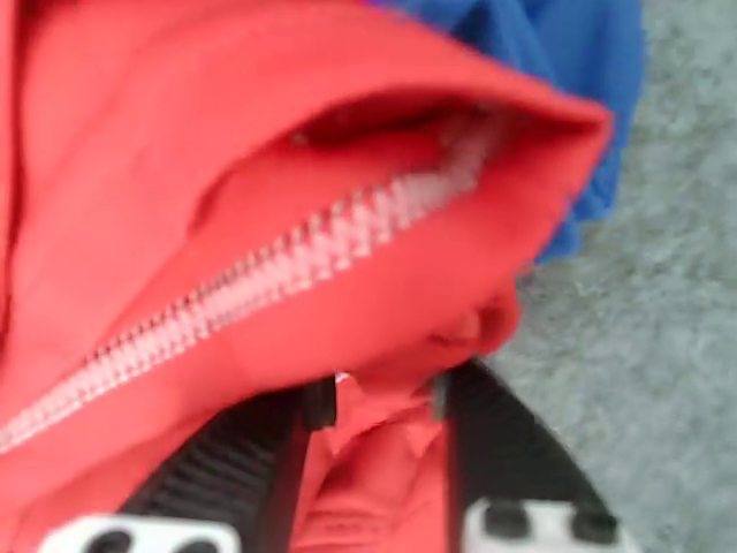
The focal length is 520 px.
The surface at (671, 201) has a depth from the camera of 12.5 cm.
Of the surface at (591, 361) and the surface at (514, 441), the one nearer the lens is the surface at (514, 441).
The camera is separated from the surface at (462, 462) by 8.9 cm.
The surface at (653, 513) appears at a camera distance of 16.5 cm.
